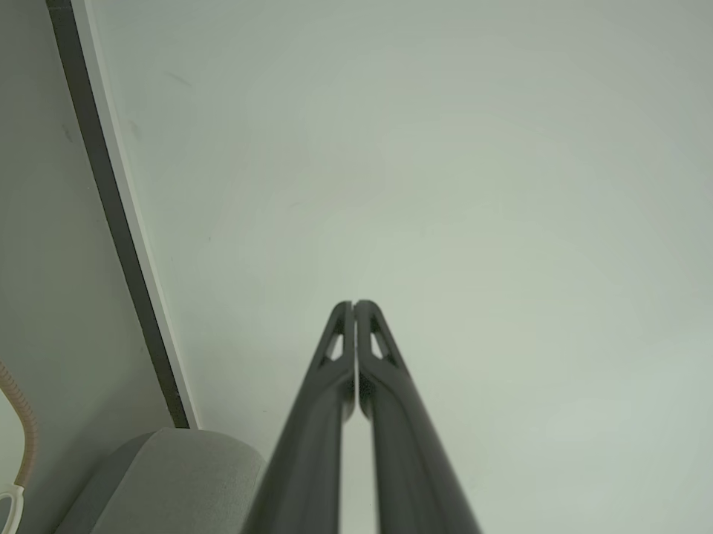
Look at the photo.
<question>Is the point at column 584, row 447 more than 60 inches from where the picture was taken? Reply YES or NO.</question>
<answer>NO</answer>
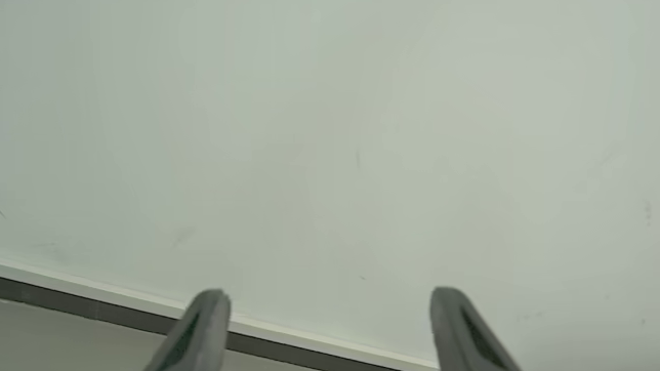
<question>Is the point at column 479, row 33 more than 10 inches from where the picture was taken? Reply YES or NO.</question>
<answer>YES</answer>
